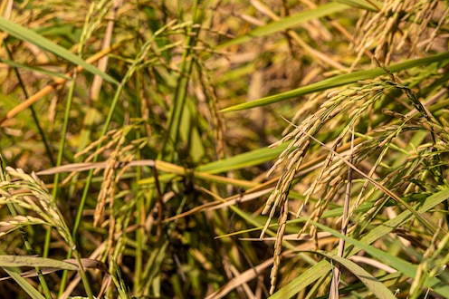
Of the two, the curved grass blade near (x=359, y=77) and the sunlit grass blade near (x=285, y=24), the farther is the sunlit grass blade.
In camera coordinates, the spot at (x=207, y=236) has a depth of 64.6 cm.
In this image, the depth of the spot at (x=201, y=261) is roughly 64.3 cm.
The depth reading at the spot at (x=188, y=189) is 62.4 cm.
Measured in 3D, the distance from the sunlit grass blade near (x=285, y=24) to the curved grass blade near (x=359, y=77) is 13.3 cm.
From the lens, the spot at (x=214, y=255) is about 65.1 cm away.
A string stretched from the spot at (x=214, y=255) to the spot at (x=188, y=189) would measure 5.6 cm.
